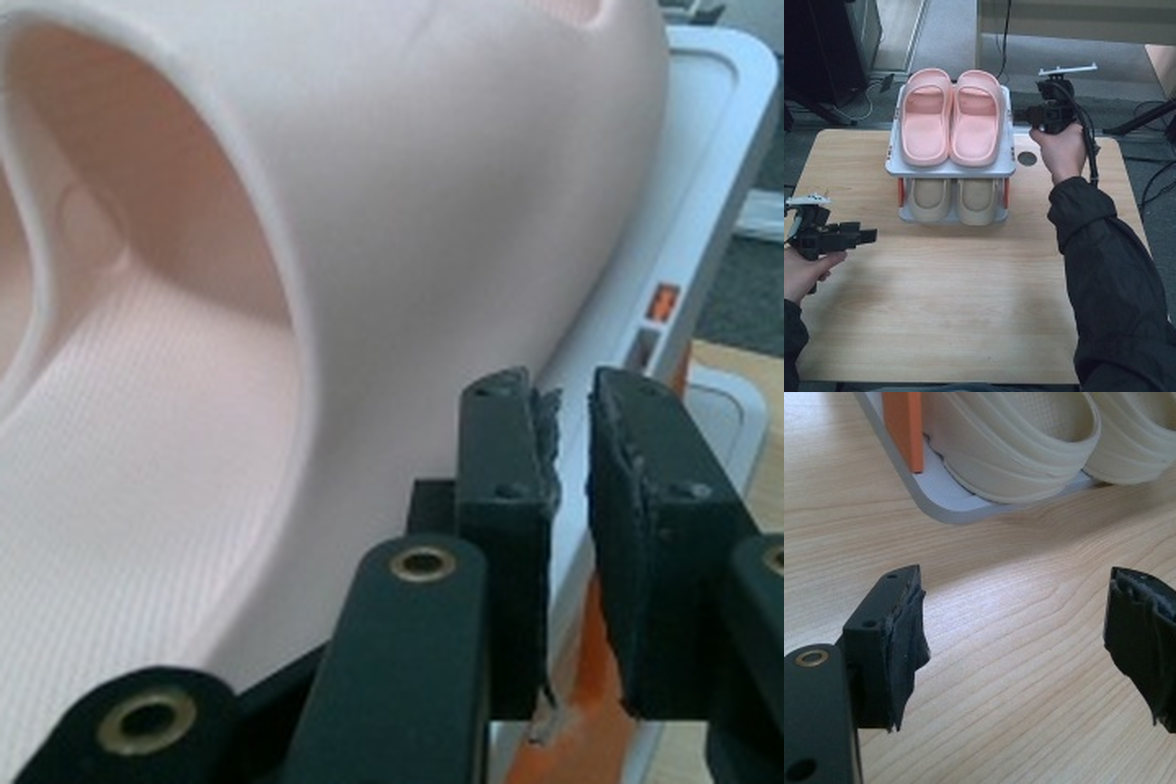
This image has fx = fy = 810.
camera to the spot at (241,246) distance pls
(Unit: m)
~0.189m.
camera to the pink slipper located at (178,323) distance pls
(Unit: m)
~0.191m.
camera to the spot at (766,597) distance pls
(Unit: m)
~0.062m.
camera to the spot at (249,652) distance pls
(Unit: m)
~0.135m.
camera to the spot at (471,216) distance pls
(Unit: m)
~0.148m.
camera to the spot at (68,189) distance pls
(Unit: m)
~0.179m.
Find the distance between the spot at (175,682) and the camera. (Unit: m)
~0.062m.
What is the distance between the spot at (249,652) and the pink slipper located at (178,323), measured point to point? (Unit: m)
~0.085m.
